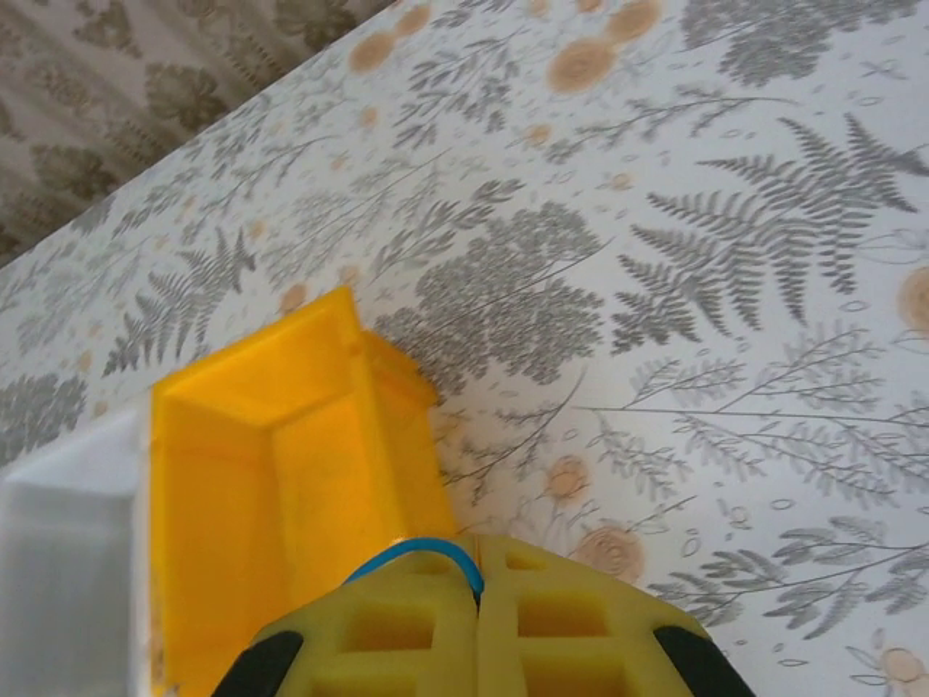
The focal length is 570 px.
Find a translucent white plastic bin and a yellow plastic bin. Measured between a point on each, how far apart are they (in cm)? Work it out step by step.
Translucent white plastic bin: pixel (68, 645), depth: about 30.9 cm
Yellow plastic bin: pixel (295, 465), depth: about 32.5 cm
Difference in the image plane: about 15.5 cm
Depth difference = 32.5 - 30.9 = 1.6 cm
Distance = sqrt(difference in the image plane^2 + depth difference^2) = sqrt(15.5^2 + 1.6^2) = 15.6 cm
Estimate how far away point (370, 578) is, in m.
0.077
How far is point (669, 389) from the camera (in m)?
0.258
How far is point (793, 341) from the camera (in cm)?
24.3
